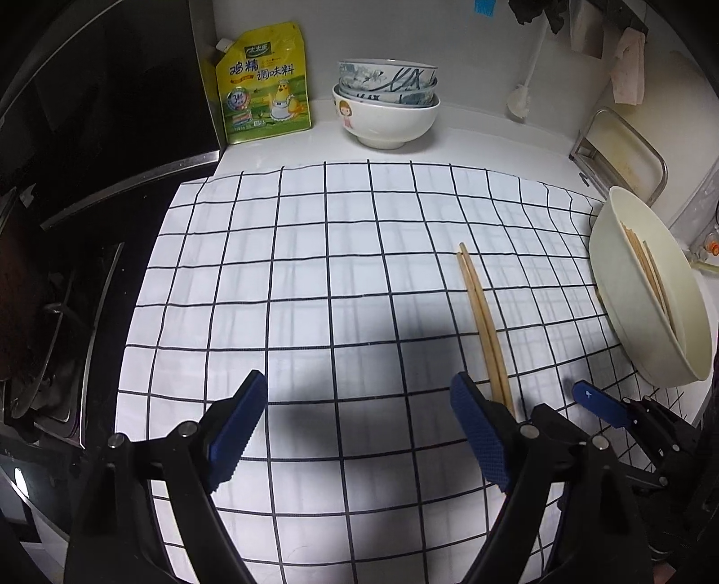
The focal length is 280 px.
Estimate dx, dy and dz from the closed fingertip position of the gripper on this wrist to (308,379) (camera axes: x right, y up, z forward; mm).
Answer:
(-34, -18, 49)

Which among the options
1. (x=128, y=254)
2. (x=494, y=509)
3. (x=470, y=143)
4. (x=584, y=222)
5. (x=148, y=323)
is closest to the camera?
(x=494, y=509)

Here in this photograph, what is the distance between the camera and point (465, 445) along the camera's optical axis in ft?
0.53

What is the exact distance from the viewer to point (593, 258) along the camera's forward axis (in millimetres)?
238

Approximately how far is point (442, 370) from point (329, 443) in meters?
0.09

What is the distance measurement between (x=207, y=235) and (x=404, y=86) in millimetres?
251

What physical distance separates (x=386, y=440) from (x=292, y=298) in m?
0.12

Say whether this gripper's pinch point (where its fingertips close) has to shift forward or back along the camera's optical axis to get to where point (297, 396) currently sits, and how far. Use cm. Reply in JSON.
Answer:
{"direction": "forward", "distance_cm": 4.3}

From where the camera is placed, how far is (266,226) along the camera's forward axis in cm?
24.1

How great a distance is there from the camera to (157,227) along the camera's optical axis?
24.7 centimetres

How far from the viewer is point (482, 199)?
276mm

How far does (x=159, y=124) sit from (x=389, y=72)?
29.8 cm

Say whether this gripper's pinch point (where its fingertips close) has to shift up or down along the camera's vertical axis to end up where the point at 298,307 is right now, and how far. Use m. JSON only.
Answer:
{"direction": "up", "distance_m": 0.030}

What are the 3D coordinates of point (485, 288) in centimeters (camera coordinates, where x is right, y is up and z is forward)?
(11.1, 1.2, 22.4)

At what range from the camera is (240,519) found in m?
0.13

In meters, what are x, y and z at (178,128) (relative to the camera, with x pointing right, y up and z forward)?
(-0.240, 0.230, 0.252)

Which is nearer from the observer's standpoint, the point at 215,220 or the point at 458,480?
the point at 458,480

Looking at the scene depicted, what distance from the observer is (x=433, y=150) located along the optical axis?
1.094ft

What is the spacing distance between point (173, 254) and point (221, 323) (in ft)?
0.31

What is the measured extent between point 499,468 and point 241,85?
44.5cm

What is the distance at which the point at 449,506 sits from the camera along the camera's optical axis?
0.14 m

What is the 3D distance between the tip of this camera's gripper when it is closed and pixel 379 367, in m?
0.06

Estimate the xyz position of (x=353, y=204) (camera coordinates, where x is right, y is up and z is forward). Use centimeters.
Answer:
(-0.5, 9.4, 25.7)

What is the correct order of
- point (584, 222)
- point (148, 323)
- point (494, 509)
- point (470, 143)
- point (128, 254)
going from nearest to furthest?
point (494, 509) → point (148, 323) → point (128, 254) → point (584, 222) → point (470, 143)

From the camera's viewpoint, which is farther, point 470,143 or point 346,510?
point 470,143

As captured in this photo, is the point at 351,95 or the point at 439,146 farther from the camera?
the point at 439,146

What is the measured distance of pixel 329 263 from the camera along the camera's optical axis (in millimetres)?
226
